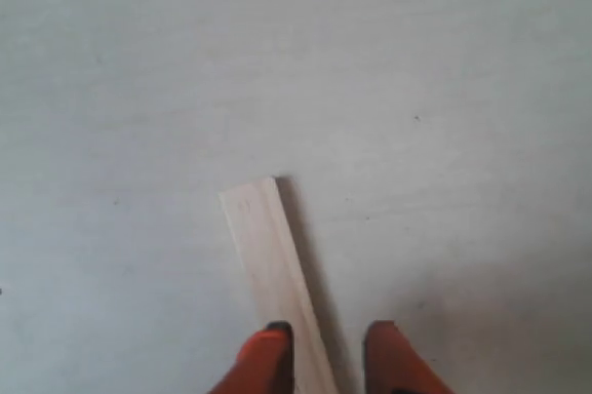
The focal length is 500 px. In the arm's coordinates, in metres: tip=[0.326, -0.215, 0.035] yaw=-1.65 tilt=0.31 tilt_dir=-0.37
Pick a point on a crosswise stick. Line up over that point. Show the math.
Crosswise stick: at (251, 205)
Where the gripper would land: (321, 319)
Gap right in the image ≈ -0.022 m
Gap up in the image ≈ 0.035 m
Image right, in the arm's axes = (cos(yaw), sin(yaw)) = (cos(-1.65), sin(-1.65)) = (-0.079, -0.997)
Image up, in the arm's axes = (-sin(yaw), cos(yaw)) = (0.997, -0.079)
Move = gap right · image right + gap up · image up = -0.022 · (-0.079, -0.997) + 0.035 · (0.997, -0.079) = (0.037, 0.019) m
Target = tip + move = (0.326, -0.215) + (0.037, 0.019) = (0.363, -0.196) m
Distance to move = √(0.037² + 0.019²) = 0.042 m
Lined up already (within 0.02 m)? 0.042 ≥ 0.02, so no
